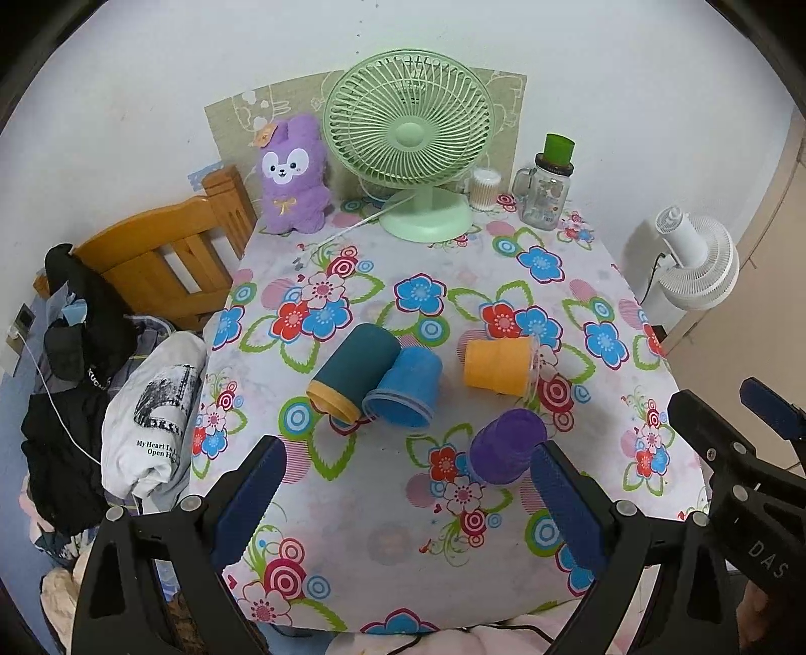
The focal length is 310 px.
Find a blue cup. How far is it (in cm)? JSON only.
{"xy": [404, 399], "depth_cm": 28.4}
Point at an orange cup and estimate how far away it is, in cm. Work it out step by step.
Pixel: (499, 365)
Edges: (464, 366), (534, 366)
Apparent size = 534 - 464 = 70 px
Physical size: about 7.6 cm
Distance from the camera = focal length * physical size / apparent size = 310 * 7.6 / 70 = 33.7 cm
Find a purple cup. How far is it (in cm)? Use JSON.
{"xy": [499, 456], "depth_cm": 25.6}
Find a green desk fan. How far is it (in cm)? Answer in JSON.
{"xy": [407, 121], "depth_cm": 29.2}
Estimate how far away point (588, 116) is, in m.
0.42
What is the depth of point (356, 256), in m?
0.50
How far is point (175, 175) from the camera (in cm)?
45.1
